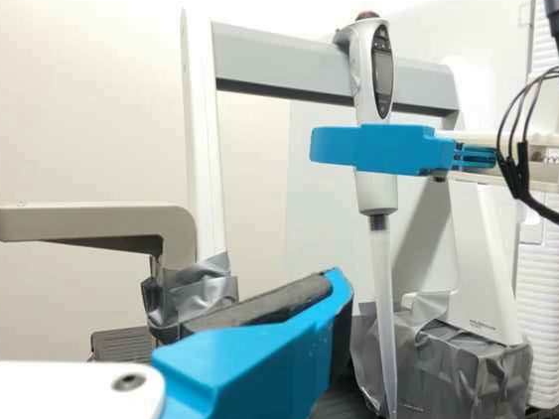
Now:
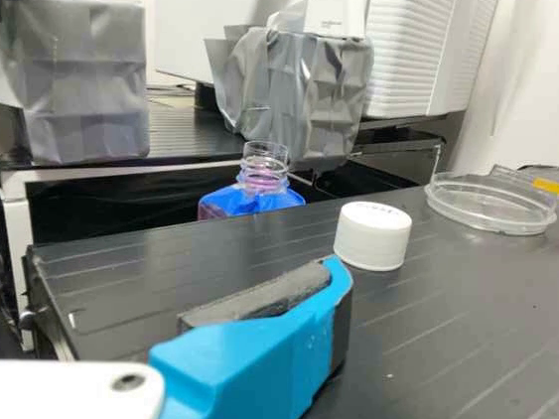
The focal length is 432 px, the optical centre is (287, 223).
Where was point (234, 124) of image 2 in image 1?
[377, 406]
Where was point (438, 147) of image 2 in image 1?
out of view
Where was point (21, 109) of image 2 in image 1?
out of view
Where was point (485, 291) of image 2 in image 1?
out of view
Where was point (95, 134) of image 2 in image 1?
out of view
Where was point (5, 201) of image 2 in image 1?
out of view
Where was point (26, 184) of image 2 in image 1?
out of view
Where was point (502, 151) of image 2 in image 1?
out of view
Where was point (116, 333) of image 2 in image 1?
out of view
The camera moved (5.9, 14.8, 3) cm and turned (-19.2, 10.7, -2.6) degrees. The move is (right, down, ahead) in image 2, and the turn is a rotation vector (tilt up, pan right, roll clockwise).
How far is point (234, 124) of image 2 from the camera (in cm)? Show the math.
In image 1: (377, 406)
Lens distortion: small
With the camera's turn undone = (377, 406) rotated by (19.2, -10.7, 2.6) degrees = (286, 251)
Parallax in y = 251 - 124 = 127 px
Pixels from centre = 251 - 223 = 28 px
Depth = (focal length × move down - pixels from centre × move ahead) / parallax = (432 × 14.8 - 28 × 3) / 127 = (6393.6 - 84) / 127 = 6309.6 / 127 = 49.7 cm
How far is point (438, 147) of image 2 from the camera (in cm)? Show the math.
In image 1: out of view, so can't triangulate
Depth ≈ 66.1 cm
